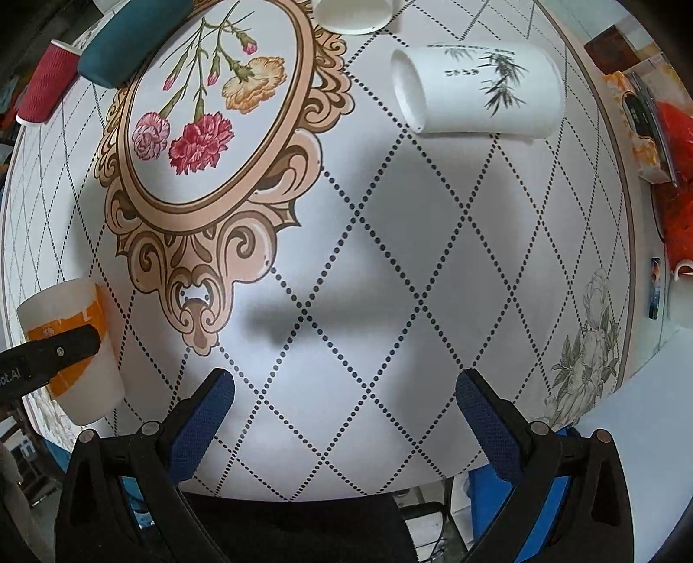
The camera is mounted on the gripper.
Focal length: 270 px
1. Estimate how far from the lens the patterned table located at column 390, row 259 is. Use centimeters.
17
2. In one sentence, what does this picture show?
A gripper is held over a white table with a diamond dot pattern and a floral design, with several cups lying near the table's edges.
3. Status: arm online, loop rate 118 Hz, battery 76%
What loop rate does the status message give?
118 Hz
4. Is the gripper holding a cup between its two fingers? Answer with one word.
No
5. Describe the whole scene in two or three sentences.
Two dark gripper fingers reach in from the bottom over a white table covered in a dotted diamond pattern, with an ornate frame around printed flowers. Cups are spread around the edges, including a white one with a dark leaf print, a white and orange one, a red one and a teal one. On the right, beyond the table, there are assorted items, including something bright red.
